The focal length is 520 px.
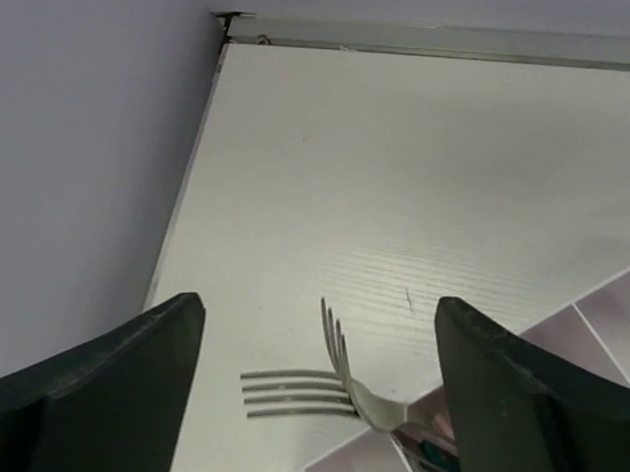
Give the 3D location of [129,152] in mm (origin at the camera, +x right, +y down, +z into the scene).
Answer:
(-145, -65, 414)

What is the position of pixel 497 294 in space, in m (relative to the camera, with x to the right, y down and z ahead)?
(0.121, 0.039, 0.337)

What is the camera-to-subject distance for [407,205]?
371mm

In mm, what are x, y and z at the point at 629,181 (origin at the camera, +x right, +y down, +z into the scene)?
(209, -36, 334)

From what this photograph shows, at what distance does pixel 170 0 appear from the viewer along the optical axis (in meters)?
0.430

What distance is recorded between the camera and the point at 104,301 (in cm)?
41.0

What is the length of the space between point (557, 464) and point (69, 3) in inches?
14.80

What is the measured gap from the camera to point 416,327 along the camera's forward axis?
0.345 m

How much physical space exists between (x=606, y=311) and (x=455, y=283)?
0.305ft

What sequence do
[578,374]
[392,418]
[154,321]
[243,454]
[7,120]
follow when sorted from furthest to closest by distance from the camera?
[243,454] → [7,120] → [392,418] → [154,321] → [578,374]

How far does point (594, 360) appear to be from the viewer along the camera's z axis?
0.693ft

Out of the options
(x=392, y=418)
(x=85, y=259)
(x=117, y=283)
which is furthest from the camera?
(x=117, y=283)

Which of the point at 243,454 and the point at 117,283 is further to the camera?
the point at 117,283

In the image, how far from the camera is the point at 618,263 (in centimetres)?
32.2

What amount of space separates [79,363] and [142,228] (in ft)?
1.187

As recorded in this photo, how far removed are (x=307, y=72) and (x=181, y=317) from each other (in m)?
0.329

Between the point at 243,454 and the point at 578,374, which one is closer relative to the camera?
the point at 578,374

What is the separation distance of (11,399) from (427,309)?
0.298m

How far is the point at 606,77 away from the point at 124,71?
350 mm

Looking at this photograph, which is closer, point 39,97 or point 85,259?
point 39,97

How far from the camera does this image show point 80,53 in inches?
13.94

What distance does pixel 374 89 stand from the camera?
404 mm

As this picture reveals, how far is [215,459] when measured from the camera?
1.168 feet
